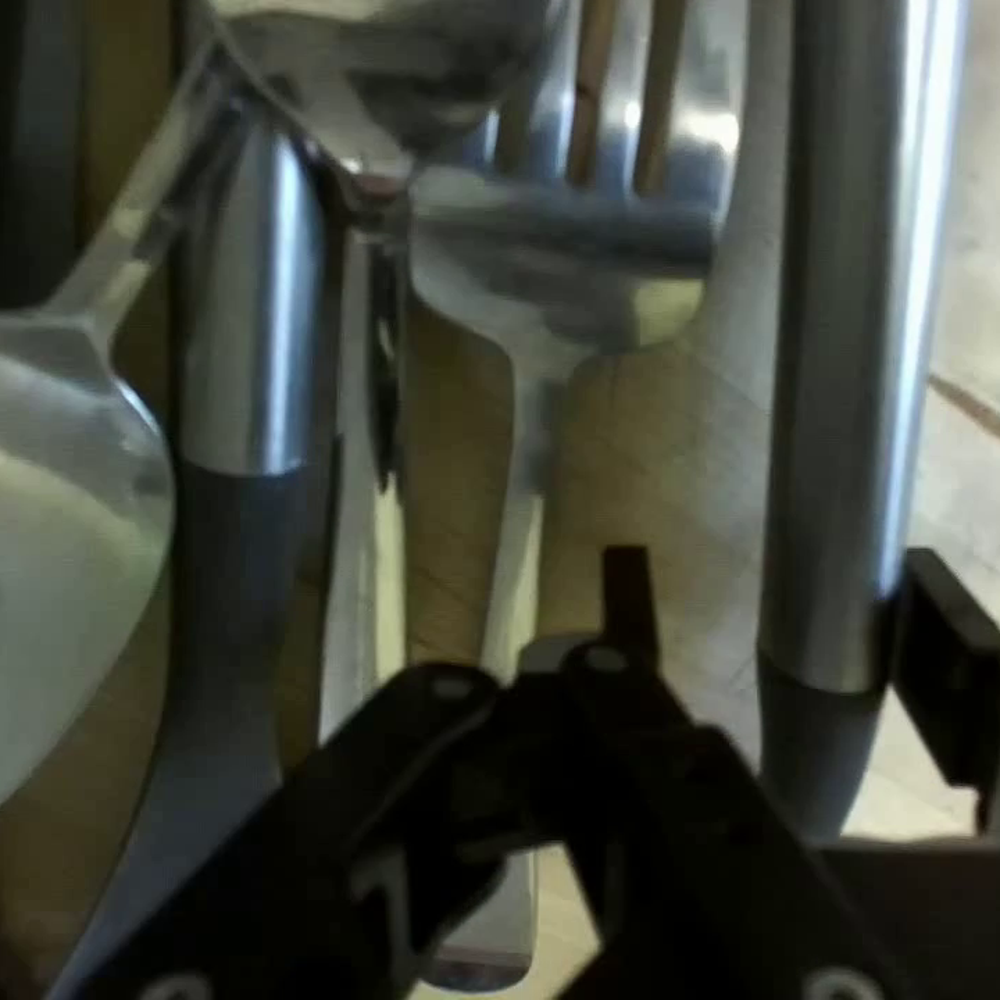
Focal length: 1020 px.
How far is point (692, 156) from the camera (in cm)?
13.3
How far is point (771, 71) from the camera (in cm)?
14.4
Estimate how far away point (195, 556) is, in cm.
14.3
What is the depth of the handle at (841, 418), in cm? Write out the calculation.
Physical size ≈ 2.0 cm
Endpoints: (774, 415), (920, 423)
Apparent size = √((920 - 774)² + (423 - 415)²) = 146 px
Depth = focal length × physical size / apparent size = 1020 × 2.0 / 146 = 14.0 cm
